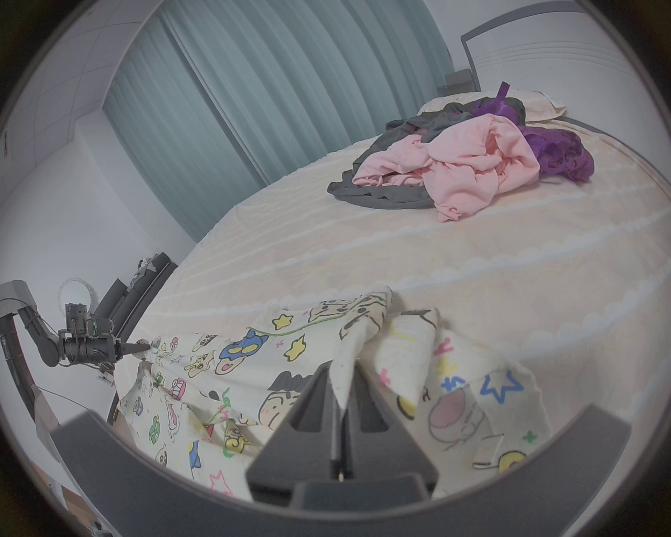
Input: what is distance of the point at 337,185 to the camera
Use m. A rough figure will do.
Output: Around 0.39 metres.
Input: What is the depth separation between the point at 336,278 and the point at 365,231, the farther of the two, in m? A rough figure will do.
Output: Around 0.04 metres.
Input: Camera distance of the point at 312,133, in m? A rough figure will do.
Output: Around 1.17 metres.
